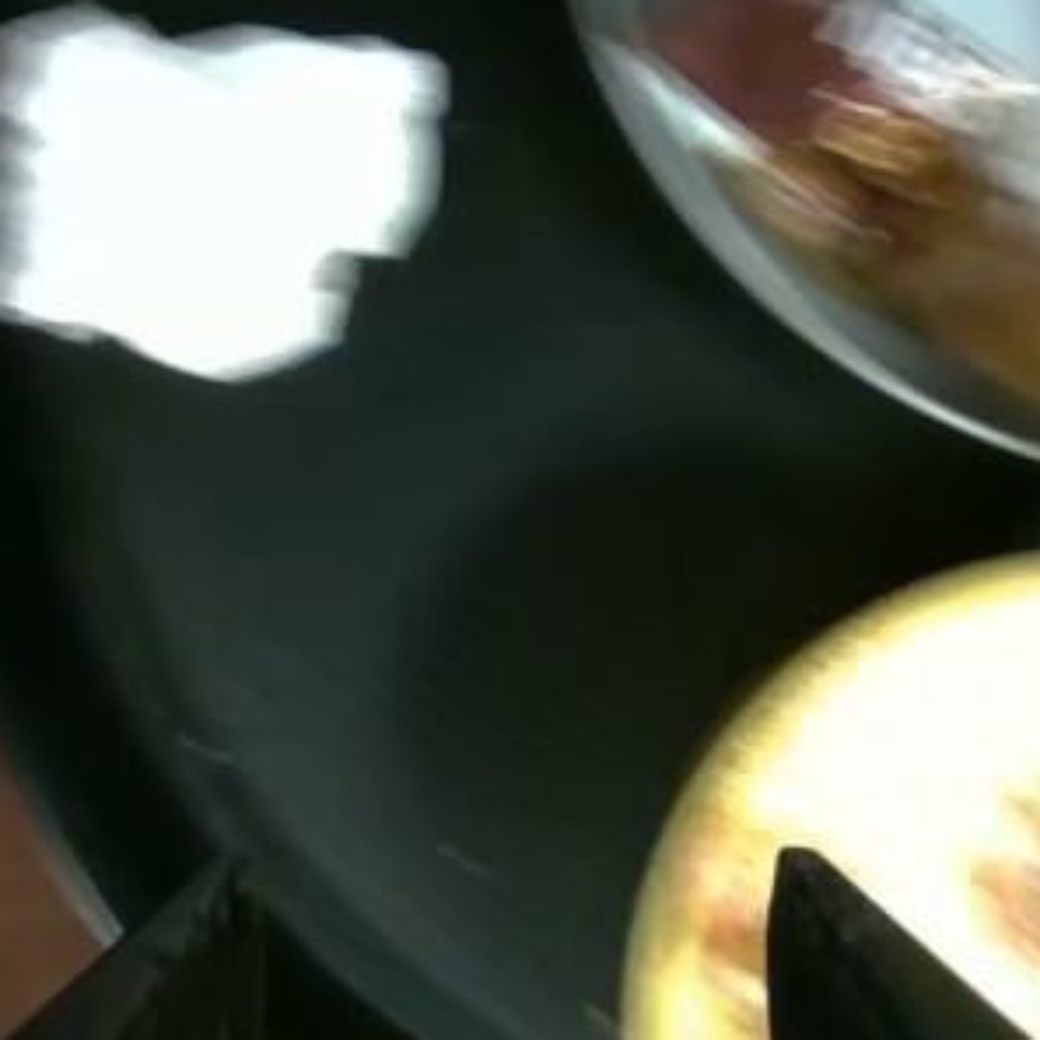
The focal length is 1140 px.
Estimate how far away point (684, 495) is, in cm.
19.0
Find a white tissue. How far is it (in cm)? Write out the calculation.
Pixel: (215, 159)
Endpoints: (182, 368), (220, 34)
Size in pixels = √((220 - 182)² + (368 - 34)²) = 336 px
True size ≈ 5.5 cm
Distance from the camera = focal length · true size / size in pixels = 1140 · 5.5 / 336 = 18.7 cm
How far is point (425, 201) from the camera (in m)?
0.19
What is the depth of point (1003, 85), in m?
0.16
